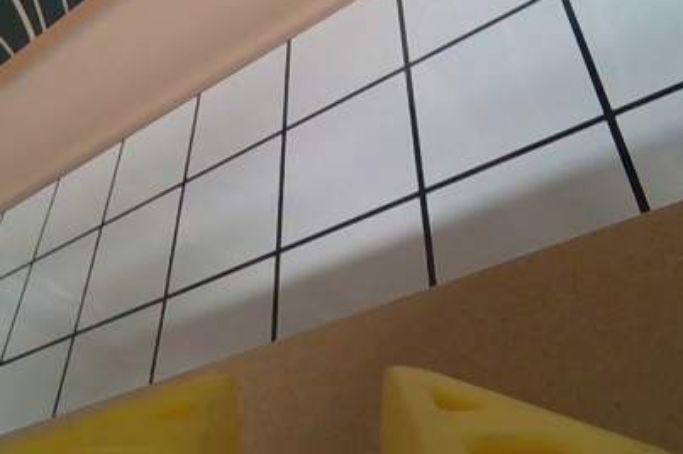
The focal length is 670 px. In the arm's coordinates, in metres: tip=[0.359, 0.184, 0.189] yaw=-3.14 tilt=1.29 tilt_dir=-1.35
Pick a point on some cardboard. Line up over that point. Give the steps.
Cardboard: pixel (677, 329)
Where the gripper would land: below the image
Error right in the image ≈ 0.046 m
Error up in the image ≈ 0.004 m
Image right, in the arm's axes = (cos(yaw), sin(yaw)) = (cos(-3.14), sin(-3.14)) = (-1.000, -0.002)
Image up, in the arm's axes = (-sin(yaw), cos(yaw)) = (0.002, -1.000)
Move = error right × image right + error up × image up = 0.046 × (-1.000, -0.002) + 0.004 × (0.002, -1.000) = (-0.046, -0.004) m
Target = tip + move = (0.359, 0.184) + (-0.046, -0.004) = (0.313, 0.180) m
Length of the move = √((-0.046)² + (-0.004)²) = 0.046 m
Already lined up (within 0.02 m)? 0.046 ≥ 0.02, so no
